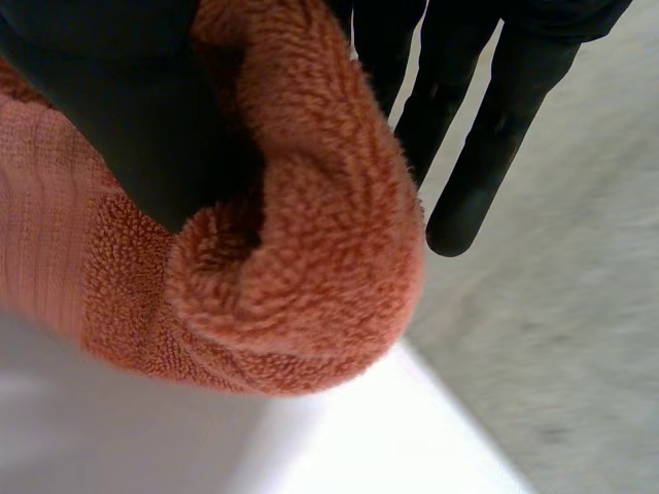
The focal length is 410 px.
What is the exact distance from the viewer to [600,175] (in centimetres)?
55.3

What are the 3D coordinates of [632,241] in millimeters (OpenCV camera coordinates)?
(399, -3, 523)

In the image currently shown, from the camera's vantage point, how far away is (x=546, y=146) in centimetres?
59.2

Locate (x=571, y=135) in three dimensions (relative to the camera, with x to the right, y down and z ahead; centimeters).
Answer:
(35.4, -15.6, 57.9)

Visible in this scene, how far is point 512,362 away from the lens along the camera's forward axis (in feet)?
1.829

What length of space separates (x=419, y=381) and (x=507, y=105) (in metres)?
0.483

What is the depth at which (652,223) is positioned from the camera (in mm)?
517

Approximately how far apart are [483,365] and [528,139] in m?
0.341

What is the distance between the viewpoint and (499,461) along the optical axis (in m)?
0.536

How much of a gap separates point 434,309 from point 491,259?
11.2 centimetres

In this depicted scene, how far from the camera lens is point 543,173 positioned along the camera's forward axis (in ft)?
1.924

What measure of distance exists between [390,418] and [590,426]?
1.030 ft

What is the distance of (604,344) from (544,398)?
0.104 meters

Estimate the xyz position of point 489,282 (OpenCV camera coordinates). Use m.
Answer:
(0.239, 0.057, 0.591)

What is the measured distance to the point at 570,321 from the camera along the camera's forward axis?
1.760ft

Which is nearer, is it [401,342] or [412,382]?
[412,382]

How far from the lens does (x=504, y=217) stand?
59.9cm

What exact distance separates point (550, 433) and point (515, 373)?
0.083m

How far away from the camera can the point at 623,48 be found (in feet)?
1.872

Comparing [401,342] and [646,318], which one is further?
[401,342]

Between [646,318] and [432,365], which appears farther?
[432,365]
